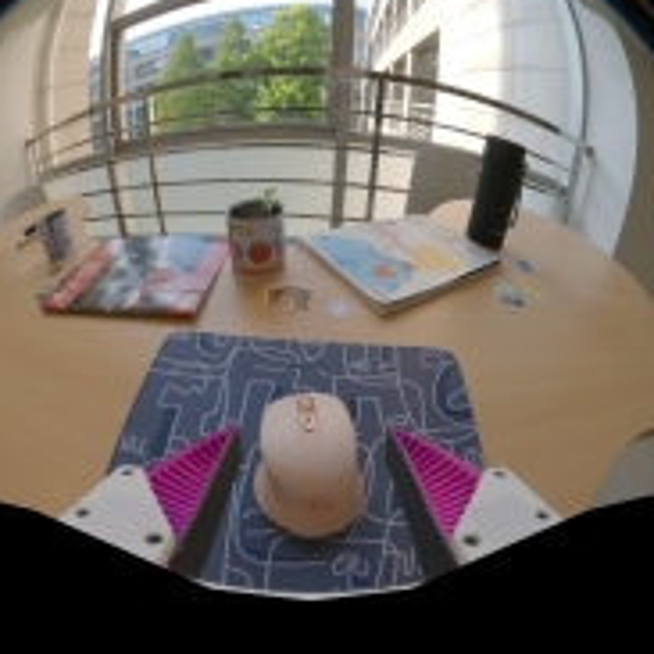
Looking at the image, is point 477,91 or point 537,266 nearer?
point 537,266

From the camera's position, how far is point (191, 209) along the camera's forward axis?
5.746 ft

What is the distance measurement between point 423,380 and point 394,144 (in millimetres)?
1585

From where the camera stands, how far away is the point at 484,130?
1.357 m

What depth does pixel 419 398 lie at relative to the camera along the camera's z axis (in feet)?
0.873

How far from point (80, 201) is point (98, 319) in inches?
29.62

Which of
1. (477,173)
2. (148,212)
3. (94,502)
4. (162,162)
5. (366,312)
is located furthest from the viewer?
(148,212)

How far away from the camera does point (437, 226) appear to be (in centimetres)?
54.5

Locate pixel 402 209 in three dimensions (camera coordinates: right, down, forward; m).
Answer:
(0.431, -0.663, 1.651)

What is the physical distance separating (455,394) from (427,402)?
0.104 feet

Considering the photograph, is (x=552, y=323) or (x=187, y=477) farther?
(x=552, y=323)

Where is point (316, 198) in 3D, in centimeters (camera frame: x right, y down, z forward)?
(-5.6, -73.5, 168.6)

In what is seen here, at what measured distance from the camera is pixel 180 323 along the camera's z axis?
0.322 m

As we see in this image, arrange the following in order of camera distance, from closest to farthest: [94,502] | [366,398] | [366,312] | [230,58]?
[94,502]
[366,398]
[366,312]
[230,58]

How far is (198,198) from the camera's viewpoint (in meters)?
1.706

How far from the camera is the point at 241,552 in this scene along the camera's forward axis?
16.0cm

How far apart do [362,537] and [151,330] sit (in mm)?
293

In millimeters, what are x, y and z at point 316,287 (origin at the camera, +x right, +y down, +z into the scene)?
(-13, -49, 387)

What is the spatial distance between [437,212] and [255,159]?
1.322 m

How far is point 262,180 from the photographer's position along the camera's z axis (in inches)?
63.99

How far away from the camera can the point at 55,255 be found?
416 mm

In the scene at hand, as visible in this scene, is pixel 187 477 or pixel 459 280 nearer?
pixel 187 477

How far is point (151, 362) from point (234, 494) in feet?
0.520
